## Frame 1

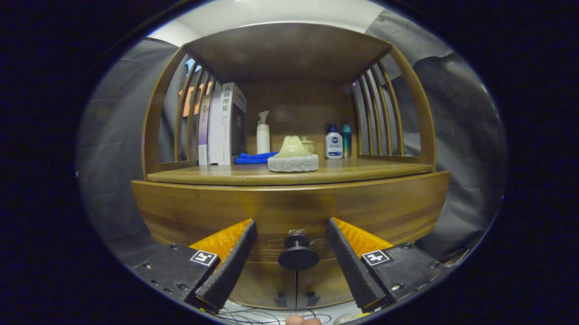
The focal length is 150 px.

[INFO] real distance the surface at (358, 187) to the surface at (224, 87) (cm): 42.3
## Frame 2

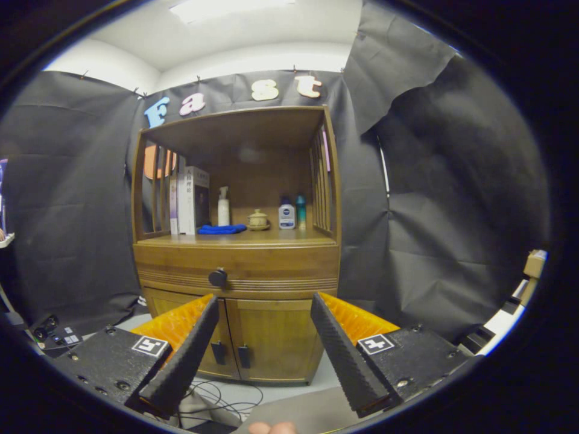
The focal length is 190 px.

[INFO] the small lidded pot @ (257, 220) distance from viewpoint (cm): 70.0
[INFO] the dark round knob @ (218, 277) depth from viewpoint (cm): 37.9
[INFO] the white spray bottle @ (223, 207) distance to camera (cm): 72.4
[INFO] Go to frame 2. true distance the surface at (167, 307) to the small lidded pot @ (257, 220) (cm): 46.1
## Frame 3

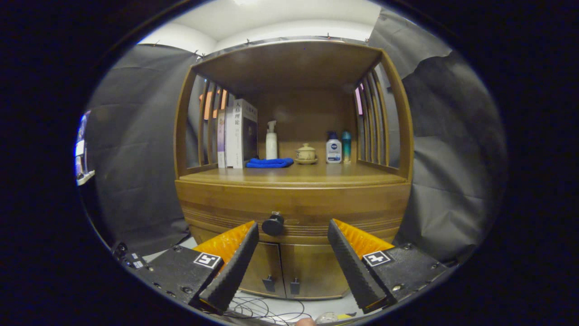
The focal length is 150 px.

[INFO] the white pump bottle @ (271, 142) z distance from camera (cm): 55.8
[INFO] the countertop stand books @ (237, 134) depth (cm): 44.6
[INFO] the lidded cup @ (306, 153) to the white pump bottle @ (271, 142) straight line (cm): 14.4
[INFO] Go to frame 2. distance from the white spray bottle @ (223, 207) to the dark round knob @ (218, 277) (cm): 41.0
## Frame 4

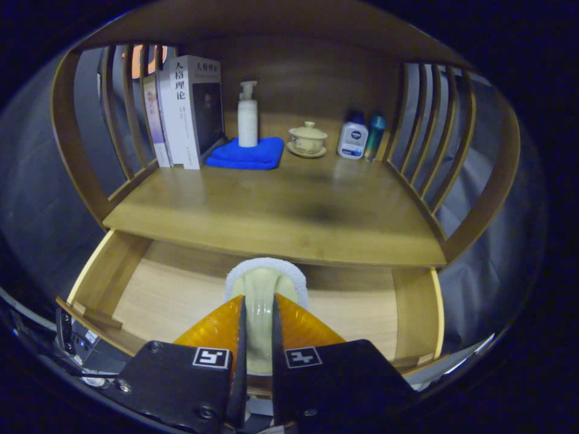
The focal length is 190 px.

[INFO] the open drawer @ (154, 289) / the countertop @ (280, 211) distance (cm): 25.8
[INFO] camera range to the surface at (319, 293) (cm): 28.0
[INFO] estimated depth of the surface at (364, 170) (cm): 40.1
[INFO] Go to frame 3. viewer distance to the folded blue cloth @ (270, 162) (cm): 46.7
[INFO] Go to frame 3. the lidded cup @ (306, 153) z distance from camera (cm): 51.9
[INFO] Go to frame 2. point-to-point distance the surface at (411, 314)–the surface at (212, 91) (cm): 193.8
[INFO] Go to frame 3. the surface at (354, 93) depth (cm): 50.7
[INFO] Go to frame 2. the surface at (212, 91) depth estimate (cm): 105.1
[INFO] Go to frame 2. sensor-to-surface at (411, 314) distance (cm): 59.7
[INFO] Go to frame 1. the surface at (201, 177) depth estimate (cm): 16.0
